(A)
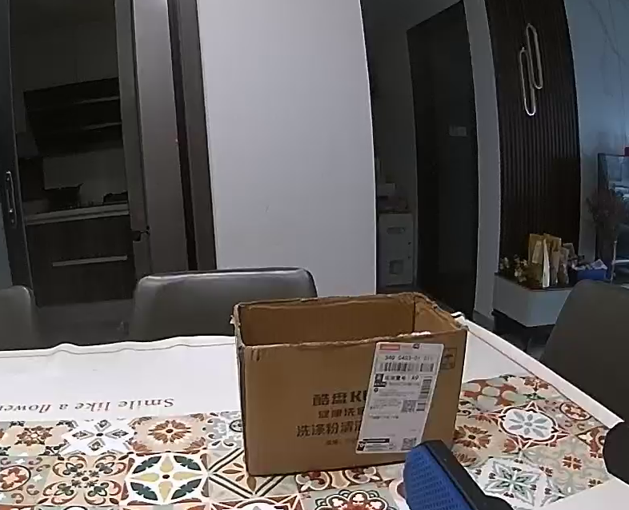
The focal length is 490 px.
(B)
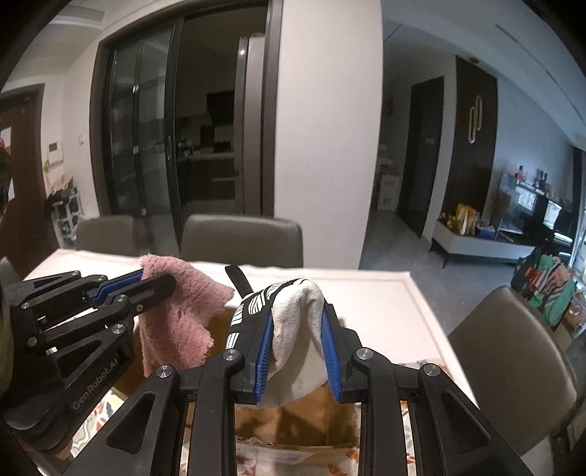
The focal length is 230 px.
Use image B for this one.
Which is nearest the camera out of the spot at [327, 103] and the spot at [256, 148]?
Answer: The spot at [327, 103].
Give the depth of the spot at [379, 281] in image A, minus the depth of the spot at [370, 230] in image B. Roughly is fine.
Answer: 1.3 m.
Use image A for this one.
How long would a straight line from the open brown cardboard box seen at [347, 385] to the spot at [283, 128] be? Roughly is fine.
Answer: Approx. 1.3 m.
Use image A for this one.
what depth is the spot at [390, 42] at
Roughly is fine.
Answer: Approx. 3.8 m.
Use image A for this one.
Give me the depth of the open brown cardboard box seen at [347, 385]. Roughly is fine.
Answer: Approx. 0.5 m.
